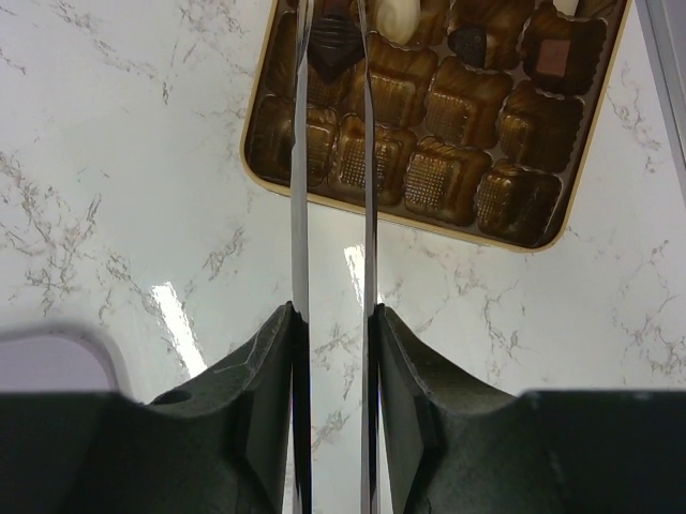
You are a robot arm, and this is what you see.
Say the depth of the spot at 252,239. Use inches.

11 inches

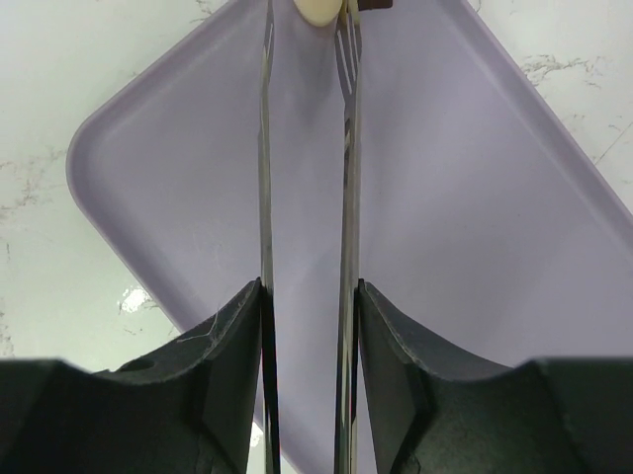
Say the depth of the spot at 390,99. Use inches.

8 inches

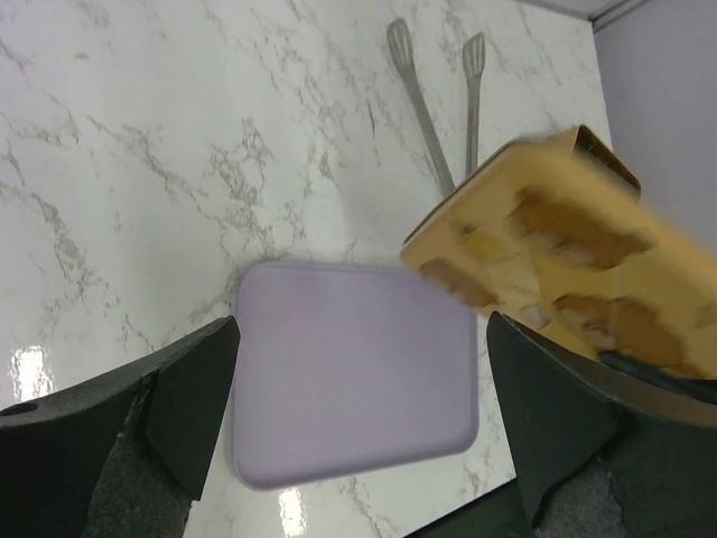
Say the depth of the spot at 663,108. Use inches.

30 inches

